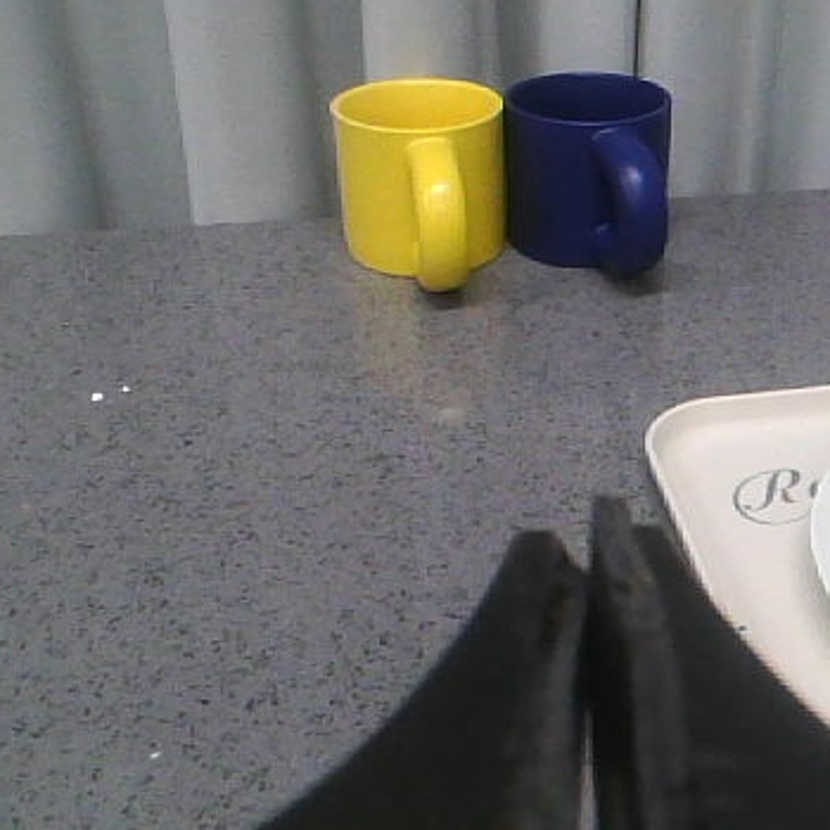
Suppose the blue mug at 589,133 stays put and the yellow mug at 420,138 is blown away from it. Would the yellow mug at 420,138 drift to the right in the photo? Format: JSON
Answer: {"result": "no"}
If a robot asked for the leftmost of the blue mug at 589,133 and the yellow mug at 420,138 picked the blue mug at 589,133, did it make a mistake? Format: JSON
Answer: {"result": "yes"}
